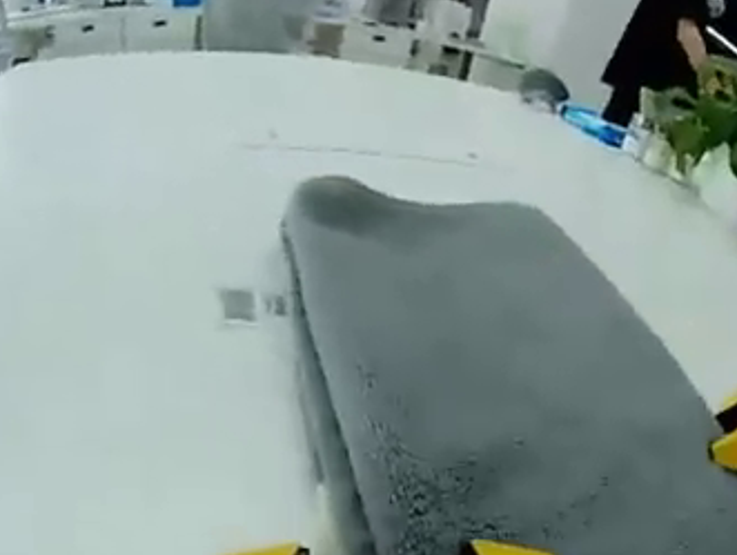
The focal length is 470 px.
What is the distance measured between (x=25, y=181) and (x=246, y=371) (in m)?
0.259

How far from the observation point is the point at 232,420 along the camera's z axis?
15.5 cm

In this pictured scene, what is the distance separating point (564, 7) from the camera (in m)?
2.639

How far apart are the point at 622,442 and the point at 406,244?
0.420 feet

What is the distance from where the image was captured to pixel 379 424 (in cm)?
13.7

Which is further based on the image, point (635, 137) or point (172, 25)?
point (172, 25)

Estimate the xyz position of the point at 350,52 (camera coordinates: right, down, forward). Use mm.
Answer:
(-119, -1286, 2484)

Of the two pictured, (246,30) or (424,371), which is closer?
(424,371)

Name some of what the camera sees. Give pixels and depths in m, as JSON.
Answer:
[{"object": "white table", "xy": [18, 326], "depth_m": 0.167}, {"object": "person", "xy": [664, 14], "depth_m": 1.175}, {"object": "grey towel", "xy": [488, 393], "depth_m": 0.155}]

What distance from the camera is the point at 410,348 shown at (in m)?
0.166

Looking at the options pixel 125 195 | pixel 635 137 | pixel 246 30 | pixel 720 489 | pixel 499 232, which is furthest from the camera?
pixel 246 30

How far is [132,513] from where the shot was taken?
11.6 centimetres

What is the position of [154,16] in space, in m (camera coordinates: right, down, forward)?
(-1.146, -1.410, 2.057)

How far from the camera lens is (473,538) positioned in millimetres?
110

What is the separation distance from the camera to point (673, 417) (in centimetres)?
15.9

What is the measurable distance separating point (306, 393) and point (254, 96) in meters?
0.470

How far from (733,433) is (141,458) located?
22.7 centimetres

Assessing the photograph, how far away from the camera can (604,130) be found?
832mm
